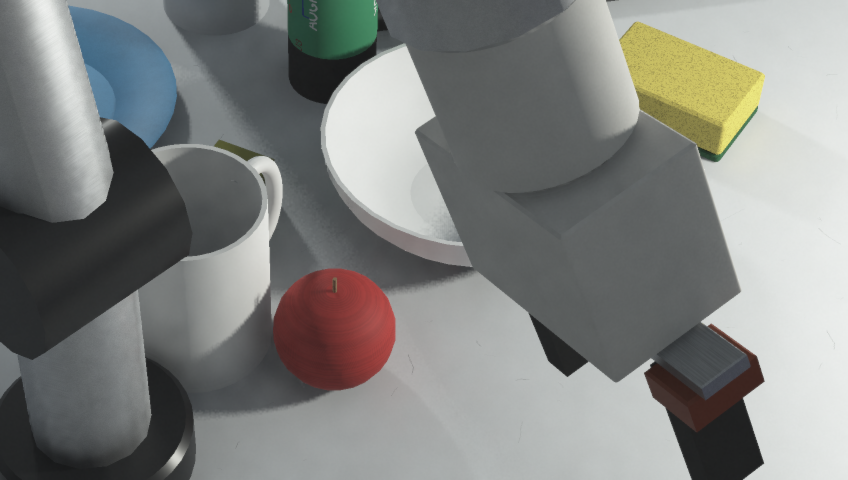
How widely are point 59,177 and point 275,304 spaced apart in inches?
11.45

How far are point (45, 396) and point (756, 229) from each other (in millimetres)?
478

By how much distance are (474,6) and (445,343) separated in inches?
24.80

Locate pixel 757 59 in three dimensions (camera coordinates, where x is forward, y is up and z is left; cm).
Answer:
(130.0, 12.7, -23.5)

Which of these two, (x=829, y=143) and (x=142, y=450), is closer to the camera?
(x=142, y=450)

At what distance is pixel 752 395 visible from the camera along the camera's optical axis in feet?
3.57

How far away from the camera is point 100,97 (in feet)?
4.07

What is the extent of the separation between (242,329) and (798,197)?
389mm

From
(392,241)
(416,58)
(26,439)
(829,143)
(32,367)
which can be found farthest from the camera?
(829,143)

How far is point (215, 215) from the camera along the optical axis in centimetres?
109.1

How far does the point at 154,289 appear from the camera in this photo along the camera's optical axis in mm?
1012

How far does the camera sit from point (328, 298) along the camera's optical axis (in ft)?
3.42

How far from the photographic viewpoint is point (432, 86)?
1.720 ft

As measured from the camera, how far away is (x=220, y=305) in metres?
1.03

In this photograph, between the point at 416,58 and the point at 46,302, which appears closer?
the point at 416,58

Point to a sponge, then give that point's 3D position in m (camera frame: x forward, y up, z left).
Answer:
(691,88), at (1.224, 0.100, -0.177)

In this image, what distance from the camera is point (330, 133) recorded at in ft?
3.82

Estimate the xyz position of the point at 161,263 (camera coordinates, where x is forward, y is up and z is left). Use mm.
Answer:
(908, -12, 129)
